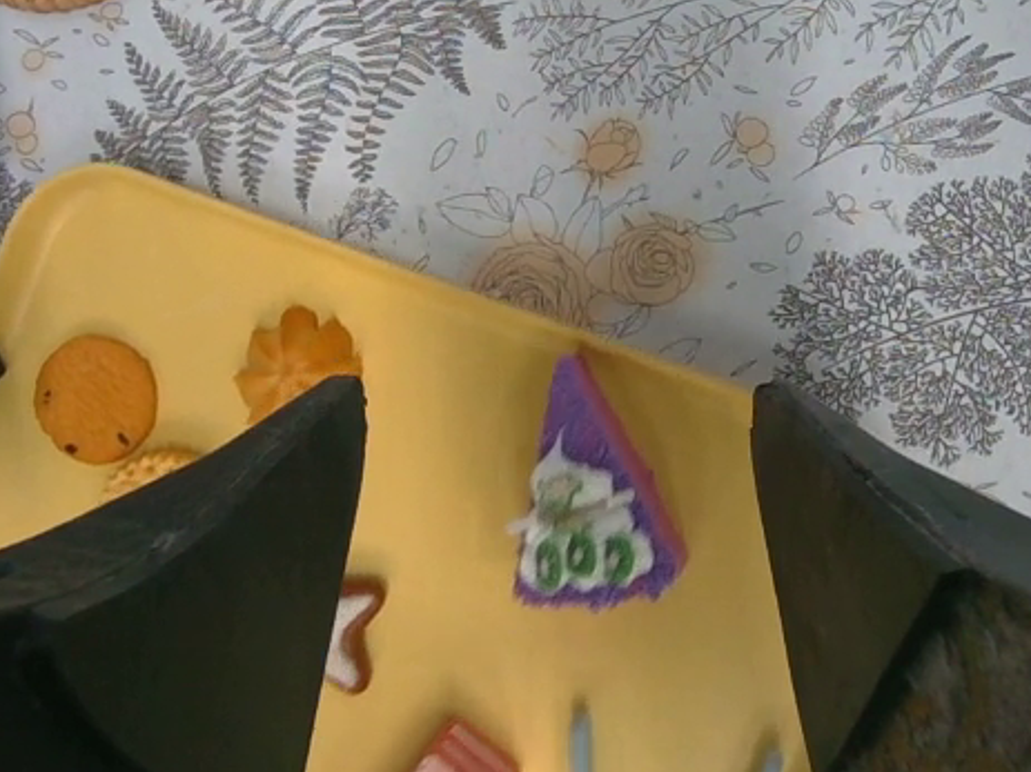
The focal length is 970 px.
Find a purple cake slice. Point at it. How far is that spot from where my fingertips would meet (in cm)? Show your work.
Where the fingertips would meet: at (556, 403), depth ≈ 14.9 cm
Purple cake slice: at (602, 546), depth ≈ 26.9 cm
Forward = object depth − fingertip depth = 26.9 − 14.9 = 12.0 cm
Right of the fingertips ≈ 1.2 cm
Down from the fingertips ≈ 5.5 cm
Straight-line distance = √(forward² + right² + down²) = √(12.0² + 1.2² + 5.5²) = 13.3 cm
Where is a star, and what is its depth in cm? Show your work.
Position in the image: (352, 652)
Opposite edges: (344, 689), (364, 580)
Size in the image = √((364 − 344)² + (689 − 580)²) = 111 px
Physical size ≈ 3.5 cm
Depth = focal length × physical size / size in the image = 970 × 3.5 / 111 = 30.6 cm
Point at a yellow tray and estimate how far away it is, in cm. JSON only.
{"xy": [136, 261], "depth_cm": 32.7}
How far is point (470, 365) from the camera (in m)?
0.31
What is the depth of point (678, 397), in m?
0.30
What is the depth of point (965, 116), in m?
0.30
